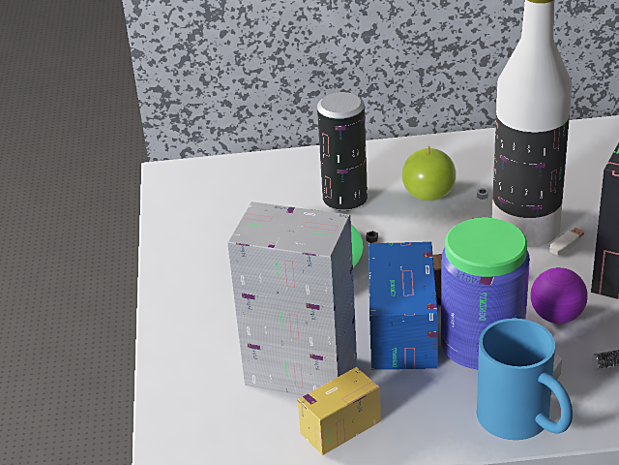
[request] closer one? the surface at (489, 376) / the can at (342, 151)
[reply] The surface at (489, 376)
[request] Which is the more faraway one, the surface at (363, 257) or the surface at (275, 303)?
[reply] The surface at (363, 257)
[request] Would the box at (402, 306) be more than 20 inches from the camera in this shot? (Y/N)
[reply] Y
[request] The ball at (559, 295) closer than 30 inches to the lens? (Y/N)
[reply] N
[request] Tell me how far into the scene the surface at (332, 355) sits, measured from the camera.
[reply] Around 45 inches
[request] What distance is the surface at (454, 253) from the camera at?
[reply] Around 45 inches
